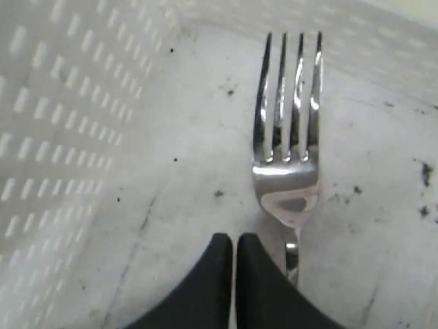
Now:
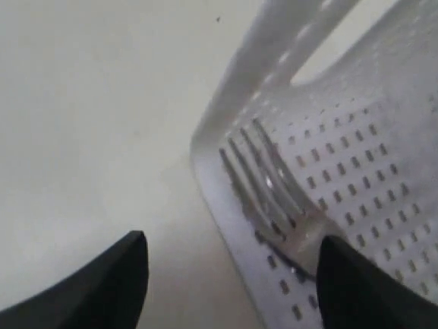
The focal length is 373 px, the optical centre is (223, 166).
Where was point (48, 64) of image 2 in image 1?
out of view
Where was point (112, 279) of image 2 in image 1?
on the gripper
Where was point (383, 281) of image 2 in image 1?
on the gripper
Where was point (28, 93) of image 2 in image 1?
out of view
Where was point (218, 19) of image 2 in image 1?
out of view
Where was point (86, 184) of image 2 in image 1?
out of view
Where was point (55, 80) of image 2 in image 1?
out of view
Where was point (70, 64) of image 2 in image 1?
out of view
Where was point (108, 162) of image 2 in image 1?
out of view
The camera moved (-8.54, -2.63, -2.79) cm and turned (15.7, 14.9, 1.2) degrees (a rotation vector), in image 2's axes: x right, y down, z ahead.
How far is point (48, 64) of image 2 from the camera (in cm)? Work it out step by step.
Same point in image 1: out of view, so can't triangulate
Estimated depth ≈ 16.0 cm
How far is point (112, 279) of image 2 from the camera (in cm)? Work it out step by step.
Same point in image 1: it moves with the camera, so can't triangulate
Estimated depth ≈ 8.8 cm
